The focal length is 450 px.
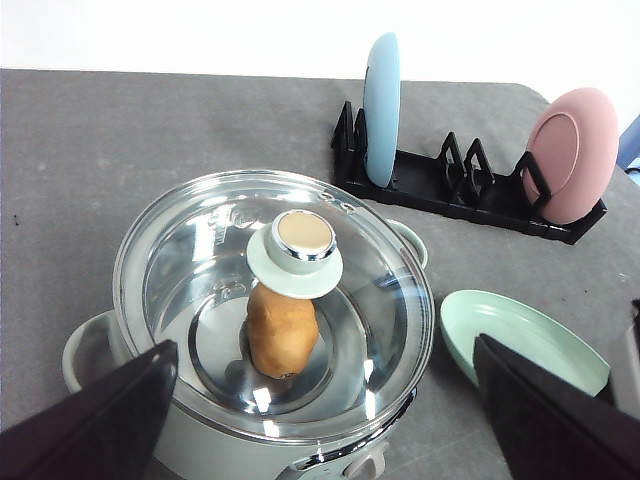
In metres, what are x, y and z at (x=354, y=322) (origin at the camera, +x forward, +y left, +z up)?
(0.458, -0.022, -0.084)

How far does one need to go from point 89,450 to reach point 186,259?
0.327 m

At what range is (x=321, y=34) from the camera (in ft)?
2.618

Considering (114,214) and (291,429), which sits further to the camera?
(114,214)

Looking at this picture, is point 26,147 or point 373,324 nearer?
point 373,324

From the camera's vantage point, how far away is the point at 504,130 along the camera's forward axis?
936 mm

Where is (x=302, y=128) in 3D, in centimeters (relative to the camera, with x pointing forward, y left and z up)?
(74.3, 5.0, 18.1)

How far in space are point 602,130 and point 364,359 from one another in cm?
43.6

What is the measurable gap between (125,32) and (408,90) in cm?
53.2

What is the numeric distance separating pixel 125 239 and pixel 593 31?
1.124 metres

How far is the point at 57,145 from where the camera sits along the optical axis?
0.570 meters

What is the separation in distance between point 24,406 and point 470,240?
56.4cm

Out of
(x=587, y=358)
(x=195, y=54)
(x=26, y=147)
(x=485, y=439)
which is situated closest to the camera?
(x=485, y=439)

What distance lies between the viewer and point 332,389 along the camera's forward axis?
1.371 ft

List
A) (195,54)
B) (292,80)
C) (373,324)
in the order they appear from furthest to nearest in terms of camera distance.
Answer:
(292,80), (195,54), (373,324)

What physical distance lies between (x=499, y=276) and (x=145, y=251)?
0.480 metres

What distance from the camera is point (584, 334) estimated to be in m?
0.610

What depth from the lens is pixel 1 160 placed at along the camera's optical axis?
1.740 ft

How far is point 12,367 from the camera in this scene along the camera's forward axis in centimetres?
38.7

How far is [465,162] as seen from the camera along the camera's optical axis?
0.744 meters

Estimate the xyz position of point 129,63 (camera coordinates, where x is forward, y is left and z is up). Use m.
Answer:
(0.705, 0.314, 0.272)

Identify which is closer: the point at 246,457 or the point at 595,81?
the point at 246,457

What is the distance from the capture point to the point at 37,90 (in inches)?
24.68
